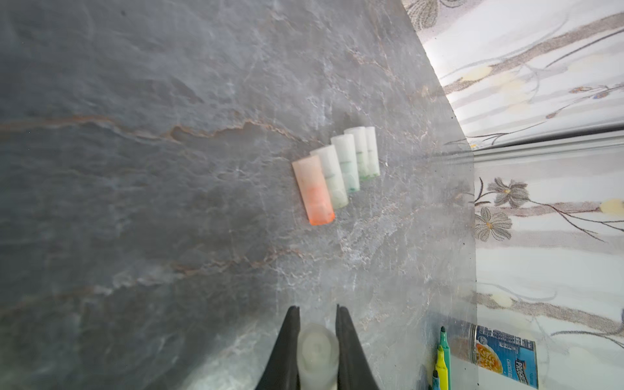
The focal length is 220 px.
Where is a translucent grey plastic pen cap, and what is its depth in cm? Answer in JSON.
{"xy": [343, 142], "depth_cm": 14.2}
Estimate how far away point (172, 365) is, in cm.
7.7
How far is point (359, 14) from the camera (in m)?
0.186
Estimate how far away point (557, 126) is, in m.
0.574
